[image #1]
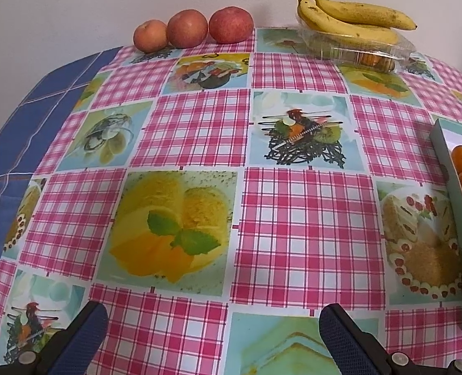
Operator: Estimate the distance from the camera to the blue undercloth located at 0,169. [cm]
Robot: 31.1 centimeters
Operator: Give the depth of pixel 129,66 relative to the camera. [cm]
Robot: 39.5 centimeters
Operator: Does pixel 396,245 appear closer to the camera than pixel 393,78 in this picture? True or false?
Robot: true
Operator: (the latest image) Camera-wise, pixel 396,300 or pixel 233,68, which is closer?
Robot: pixel 396,300
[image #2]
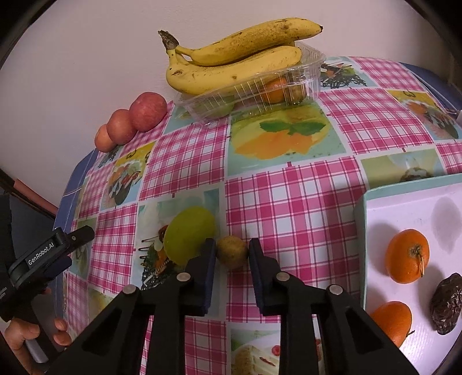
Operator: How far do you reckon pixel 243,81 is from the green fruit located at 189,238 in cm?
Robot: 15.3 centimeters
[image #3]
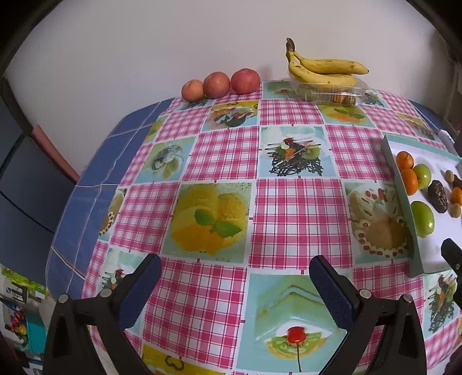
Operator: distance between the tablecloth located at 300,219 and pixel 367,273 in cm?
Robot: 10.7 centimeters
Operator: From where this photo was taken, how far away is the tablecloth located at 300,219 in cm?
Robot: 20.2 centimeters
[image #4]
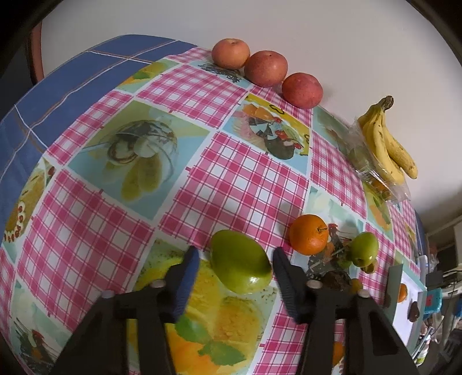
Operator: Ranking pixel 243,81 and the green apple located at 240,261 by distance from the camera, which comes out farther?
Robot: pixel 243,81
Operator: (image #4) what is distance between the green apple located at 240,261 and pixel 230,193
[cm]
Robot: 7.0 centimeters
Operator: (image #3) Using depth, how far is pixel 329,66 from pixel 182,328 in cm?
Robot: 52.9 centimeters
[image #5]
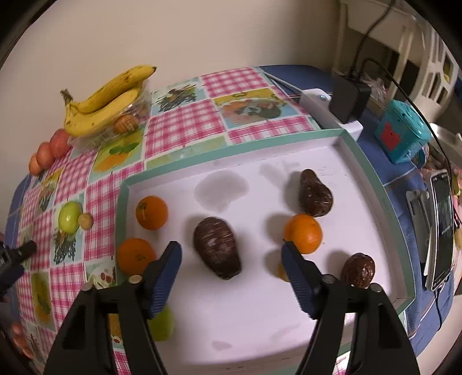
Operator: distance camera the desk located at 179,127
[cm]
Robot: 24.7 centimeters
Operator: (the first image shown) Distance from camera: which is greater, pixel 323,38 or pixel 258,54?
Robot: pixel 258,54
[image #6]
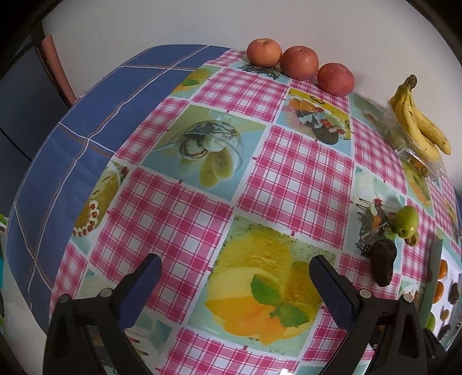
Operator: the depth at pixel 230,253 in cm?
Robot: 15.1 centimeters
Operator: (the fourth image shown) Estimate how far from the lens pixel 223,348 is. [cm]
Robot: 10.6 centimeters
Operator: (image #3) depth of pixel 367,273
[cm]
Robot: 14.6 centimeters
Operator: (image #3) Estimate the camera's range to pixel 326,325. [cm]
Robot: 13.0 centimeters
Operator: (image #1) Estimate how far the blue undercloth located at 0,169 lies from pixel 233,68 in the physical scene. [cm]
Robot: 42.2 centimeters
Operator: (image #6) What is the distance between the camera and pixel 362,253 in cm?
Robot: 15.4 centimeters
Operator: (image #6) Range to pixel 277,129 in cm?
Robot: 20.4 centimeters
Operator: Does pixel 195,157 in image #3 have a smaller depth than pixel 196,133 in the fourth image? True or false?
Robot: false
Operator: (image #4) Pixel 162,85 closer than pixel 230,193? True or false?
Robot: false
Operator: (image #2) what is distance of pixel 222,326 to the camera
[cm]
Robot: 11.1 centimeters
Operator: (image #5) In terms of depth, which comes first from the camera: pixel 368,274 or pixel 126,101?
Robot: pixel 368,274
